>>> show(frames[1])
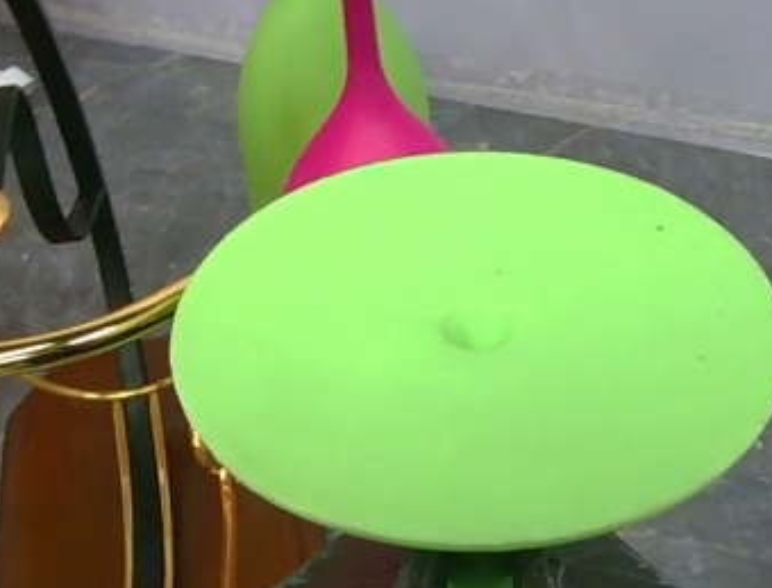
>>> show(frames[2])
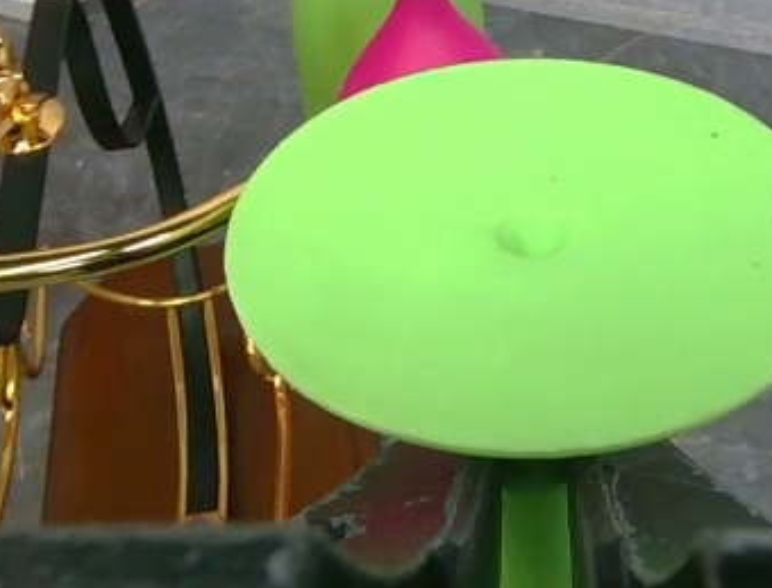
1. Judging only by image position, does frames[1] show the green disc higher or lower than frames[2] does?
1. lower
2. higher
1
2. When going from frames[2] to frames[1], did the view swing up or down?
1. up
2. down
1
